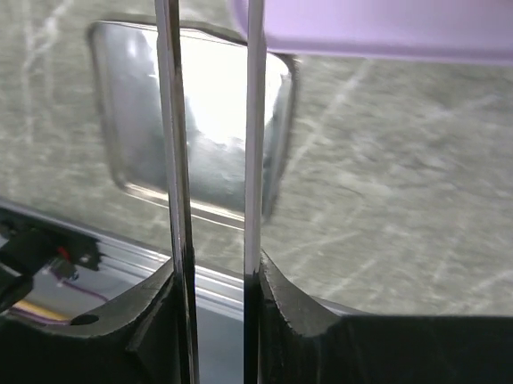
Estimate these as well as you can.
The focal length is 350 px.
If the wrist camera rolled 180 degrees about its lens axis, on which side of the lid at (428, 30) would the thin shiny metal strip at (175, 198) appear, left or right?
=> right
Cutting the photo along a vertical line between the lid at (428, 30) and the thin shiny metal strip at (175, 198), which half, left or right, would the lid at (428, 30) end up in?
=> right
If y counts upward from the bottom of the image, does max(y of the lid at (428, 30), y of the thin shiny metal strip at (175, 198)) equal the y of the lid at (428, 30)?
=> yes
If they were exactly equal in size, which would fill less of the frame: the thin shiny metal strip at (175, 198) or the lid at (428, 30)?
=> the lid
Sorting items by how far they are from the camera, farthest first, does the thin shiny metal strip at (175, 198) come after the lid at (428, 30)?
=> yes
